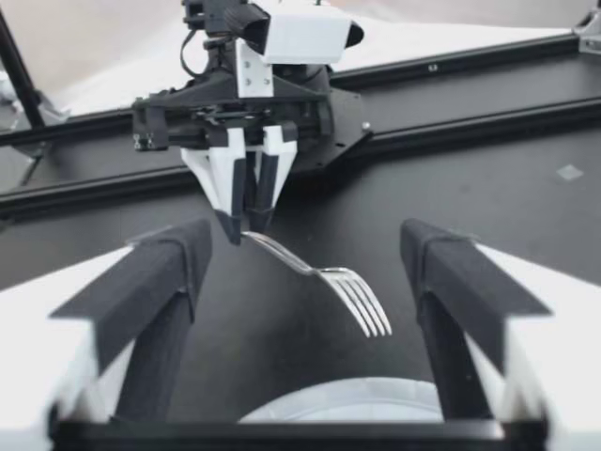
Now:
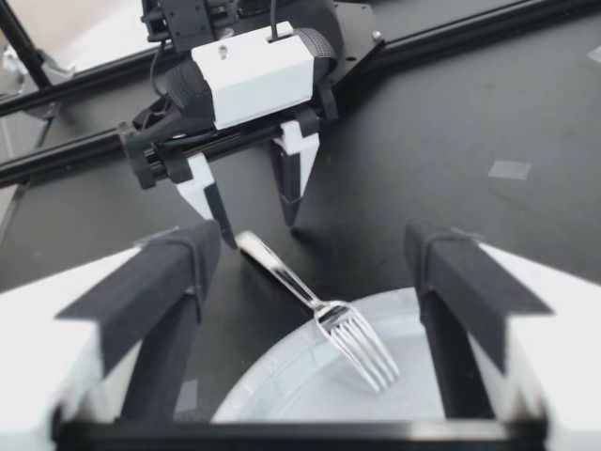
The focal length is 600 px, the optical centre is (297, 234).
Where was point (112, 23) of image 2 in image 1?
[113, 74]
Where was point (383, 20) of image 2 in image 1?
[373, 112]
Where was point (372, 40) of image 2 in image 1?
[361, 130]
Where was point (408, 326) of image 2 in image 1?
[370, 414]
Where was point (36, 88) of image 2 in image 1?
[28, 126]
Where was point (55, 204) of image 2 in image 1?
[33, 245]
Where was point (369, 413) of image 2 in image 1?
out of view
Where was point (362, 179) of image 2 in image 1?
[338, 262]
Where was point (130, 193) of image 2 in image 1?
[110, 244]
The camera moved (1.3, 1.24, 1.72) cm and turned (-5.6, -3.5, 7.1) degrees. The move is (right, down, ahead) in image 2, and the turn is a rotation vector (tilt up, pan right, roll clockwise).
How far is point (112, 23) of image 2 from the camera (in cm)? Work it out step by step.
Same point in image 1: (113, 74)
Lens distortion: small
Without the rotation = (113, 74) rotated by (5.6, 3.5, -7.1) degrees = (125, 35)
Disparity in x = 125 − 112 = 13 px
Pixels from centre = 125 − 297 = -172 px
Depth = (focal length × move right − pixels from centre × move ahead) ÷ disparity = (600 × 1.3 − (-172) × 1.72) ÷ 13 = (780 − (-295.84)) ÷ 13 = 1075.84 ÷ 13 = 82.8 cm
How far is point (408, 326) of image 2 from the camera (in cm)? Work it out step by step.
Same point in image 1: (370, 414)
Lens distortion: small
Without the rotation = (370, 414) rotated by (5.6, 3.5, -7.1) degrees = (423, 341)
Disparity in x = 423 − 408 = 15 px
Pixels from centre = 423 − 297 = 126 px
Depth = (focal length × move right − pixels from centre × move ahead) ÷ disparity = (600 × 1.3 − 126 × 1.72) ÷ 15 = (780 − 216.72) ÷ 15 = 563.28 ÷ 15 = 37.6 cm
